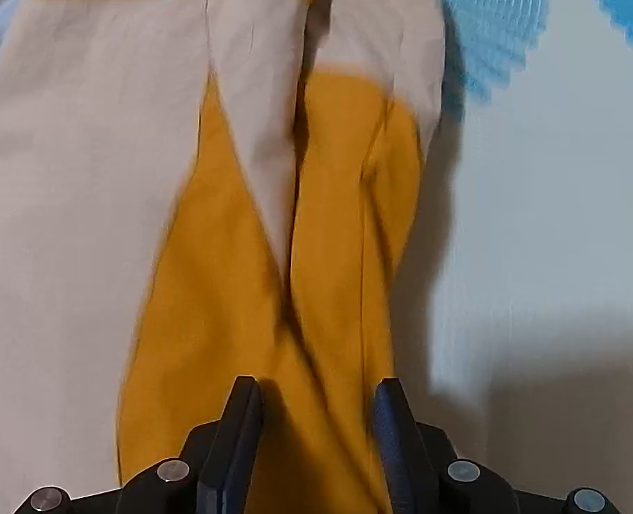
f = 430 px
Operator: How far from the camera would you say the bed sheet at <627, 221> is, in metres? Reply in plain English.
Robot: Around 0.147 meters.
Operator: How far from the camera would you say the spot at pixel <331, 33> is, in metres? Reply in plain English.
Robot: Around 0.152 meters.
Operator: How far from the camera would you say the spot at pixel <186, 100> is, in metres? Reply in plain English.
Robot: Around 0.153 meters.
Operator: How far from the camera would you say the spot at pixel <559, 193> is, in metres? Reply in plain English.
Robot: Around 0.161 meters.
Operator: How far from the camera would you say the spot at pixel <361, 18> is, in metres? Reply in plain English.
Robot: Around 0.154 meters.
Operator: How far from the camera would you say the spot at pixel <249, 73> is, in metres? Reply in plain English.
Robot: Around 0.142 meters.
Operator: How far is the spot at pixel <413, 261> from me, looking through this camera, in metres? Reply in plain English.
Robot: 0.173 meters.
